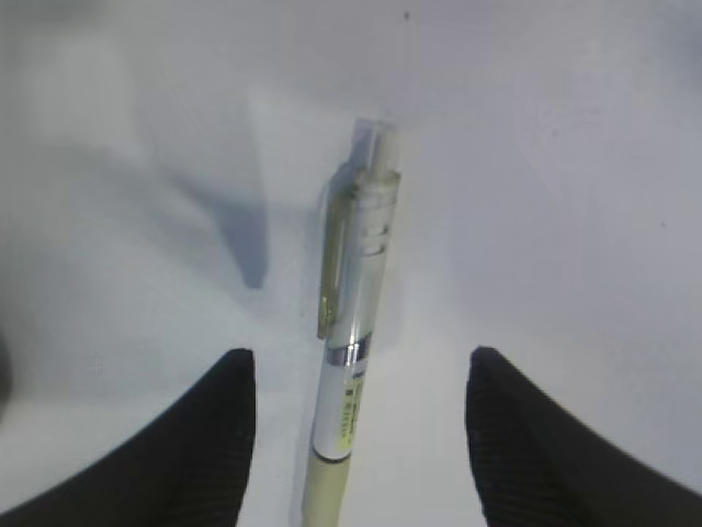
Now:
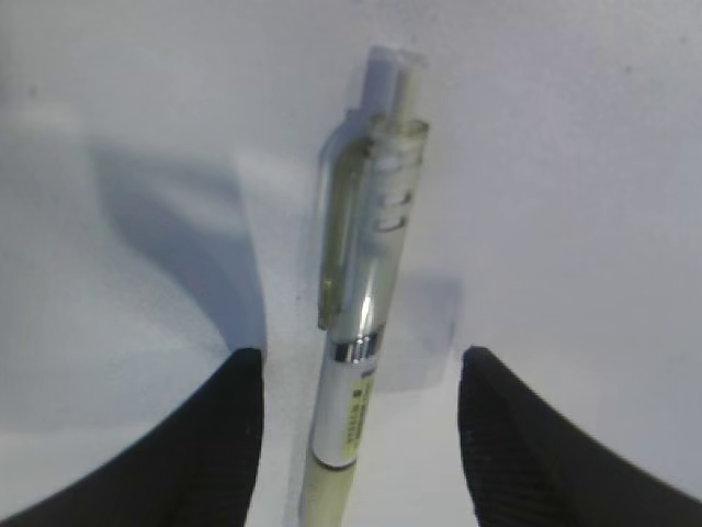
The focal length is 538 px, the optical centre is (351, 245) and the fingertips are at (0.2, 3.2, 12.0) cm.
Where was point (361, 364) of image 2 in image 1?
[353, 366]
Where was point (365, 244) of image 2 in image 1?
[354, 266]
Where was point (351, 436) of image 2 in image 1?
[345, 431]
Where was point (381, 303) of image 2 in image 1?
[367, 315]
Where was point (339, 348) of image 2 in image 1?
[333, 353]
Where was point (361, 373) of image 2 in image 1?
[352, 375]
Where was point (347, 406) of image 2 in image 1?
[341, 404]
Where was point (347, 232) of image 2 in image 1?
[340, 257]
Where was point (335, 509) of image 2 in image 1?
[333, 500]
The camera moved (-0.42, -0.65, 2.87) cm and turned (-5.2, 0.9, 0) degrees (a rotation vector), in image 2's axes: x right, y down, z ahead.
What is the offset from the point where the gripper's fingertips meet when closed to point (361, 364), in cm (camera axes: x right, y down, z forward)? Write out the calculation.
Match in image 1: (353, 366)
Lens distortion: small
Without the rotation = (353, 366) rotated by (5.2, -0.9, 0) degrees = (345, 316)
Parallax in y = 316 - 364 = -48 px
Pixels from centre = 316 - 245 = 71 px
Depth = (focal length × move down - pixels from centre × move ahead) / parallax = (538 × (-0.65) - 71 × 2.87) / (-48) = (-349.7 - 203.77) / (-48) = -553.47 / (-48) = 11.5 cm
Right of the camera = (x - centre x) × depth / focal length = (361 - 351) × 11.5 / 538 = 0.2 cm
Down from the camera = (y - centre y) × depth / focal length = (364 - 245) × 11.5 / 538 = 2.5 cm
Offset = (right, down, depth) - fingertips = (0.2, 2.5, 11.5) - (0.2, 3.2, 12.0) = (0.0, -0.7, -0.5) cm
Between the fingers? yes
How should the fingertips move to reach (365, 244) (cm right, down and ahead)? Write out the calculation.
Match in image 1: (354, 266)
Lens distortion: small
Without the rotation = (354, 266) rotated by (5.2, -0.9, 0) degrees = (346, 217)
Parallax in y = 217 - 244 = -27 px
Pixels from centre = 217 - 245 = -28 px
Depth = (focal length × move down - pixels from centre × move ahead) / parallax = (538 × (-0.65) - (-28) × 2.87) / (-27) = (-349.7 - (-80.36)) / (-27) = -269.34 / (-27) = 10.0 cm
Right of the camera = (x - centre x) × depth / focal length = (365 - 351) × 10.0 / 538 = 0.3 cm
Down from the camera = (y - centre y) × depth / focal length = (244 - 245) × 10.0 / 538 = 0.0 cm
Offset = (right, down, depth) - fingertips = (0.3, 0.0, 10.0) - (0.2, 3.2, 12.0) = (0.1, -3.2, -2.0) cm
Between the fingers? no
